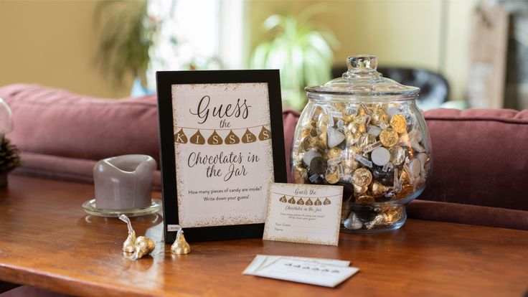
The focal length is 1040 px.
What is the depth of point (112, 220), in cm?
139.9
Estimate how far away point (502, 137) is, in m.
1.399
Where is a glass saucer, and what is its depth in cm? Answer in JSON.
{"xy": [118, 212], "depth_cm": 141.8}
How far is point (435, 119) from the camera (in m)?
1.477
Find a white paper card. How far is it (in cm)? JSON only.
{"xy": [222, 153], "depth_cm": 132.7}
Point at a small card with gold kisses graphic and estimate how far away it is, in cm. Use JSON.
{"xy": [303, 214], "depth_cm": 128.9}
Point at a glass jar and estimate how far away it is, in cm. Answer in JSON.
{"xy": [364, 145], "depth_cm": 128.0}
